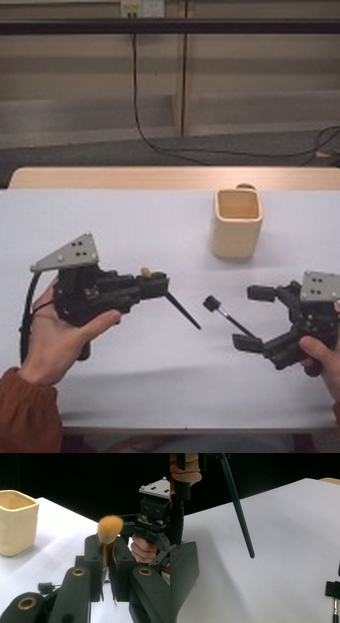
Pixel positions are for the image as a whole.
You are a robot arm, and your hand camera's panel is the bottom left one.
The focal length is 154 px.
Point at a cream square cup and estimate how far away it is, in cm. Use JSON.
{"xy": [10, 522], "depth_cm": 27.0}
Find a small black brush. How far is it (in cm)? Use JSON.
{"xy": [45, 588], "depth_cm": 28.0}
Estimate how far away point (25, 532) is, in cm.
31.2
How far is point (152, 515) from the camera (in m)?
0.248
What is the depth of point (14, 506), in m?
0.343
